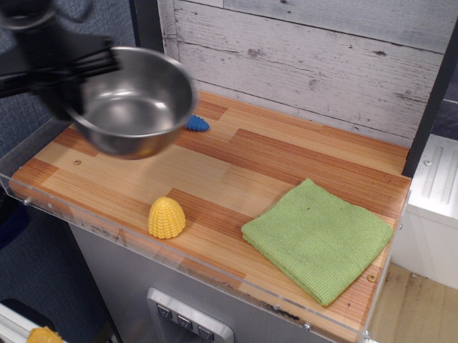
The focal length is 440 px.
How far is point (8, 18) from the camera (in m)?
0.289
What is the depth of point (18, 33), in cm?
28.9
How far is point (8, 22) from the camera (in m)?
0.288
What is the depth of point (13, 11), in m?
0.284
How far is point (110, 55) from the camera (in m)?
0.352
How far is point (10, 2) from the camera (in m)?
0.278
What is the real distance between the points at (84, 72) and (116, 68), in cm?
2.6
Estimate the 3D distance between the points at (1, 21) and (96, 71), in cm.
8.3
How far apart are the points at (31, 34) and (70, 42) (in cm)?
4.3
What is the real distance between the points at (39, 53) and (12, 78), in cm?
4.7
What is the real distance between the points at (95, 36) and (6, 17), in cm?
7.1
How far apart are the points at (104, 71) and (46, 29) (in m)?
0.066
